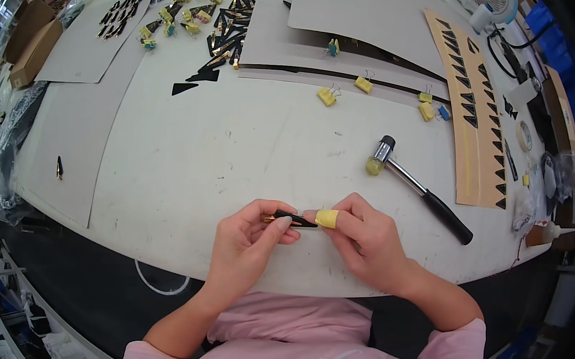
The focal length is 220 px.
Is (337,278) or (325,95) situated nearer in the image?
(337,278)

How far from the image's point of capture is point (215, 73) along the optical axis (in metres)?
0.317

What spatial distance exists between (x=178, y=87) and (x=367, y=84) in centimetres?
30.9

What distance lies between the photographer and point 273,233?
236mm

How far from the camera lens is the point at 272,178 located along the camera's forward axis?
290mm

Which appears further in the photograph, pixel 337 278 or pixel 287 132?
pixel 287 132

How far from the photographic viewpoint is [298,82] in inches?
12.42

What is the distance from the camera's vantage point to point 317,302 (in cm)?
33.7

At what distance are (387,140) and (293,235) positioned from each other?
18.2 cm

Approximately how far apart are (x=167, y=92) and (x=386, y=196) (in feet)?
1.253

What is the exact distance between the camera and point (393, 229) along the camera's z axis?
0.225 metres

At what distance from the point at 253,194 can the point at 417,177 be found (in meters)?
0.245

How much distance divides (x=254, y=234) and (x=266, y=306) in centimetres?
17.2

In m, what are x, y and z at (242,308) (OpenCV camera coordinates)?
(-0.075, 0.229, 0.335)

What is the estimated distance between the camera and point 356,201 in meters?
0.235

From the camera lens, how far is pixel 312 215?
0.238 m

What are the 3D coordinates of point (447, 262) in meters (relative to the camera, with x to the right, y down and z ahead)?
(0.268, 0.139, 0.271)

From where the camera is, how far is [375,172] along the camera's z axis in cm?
27.7

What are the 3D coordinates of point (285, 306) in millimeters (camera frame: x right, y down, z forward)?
(0, 218, 330)

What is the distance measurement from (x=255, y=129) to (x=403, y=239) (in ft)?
0.881
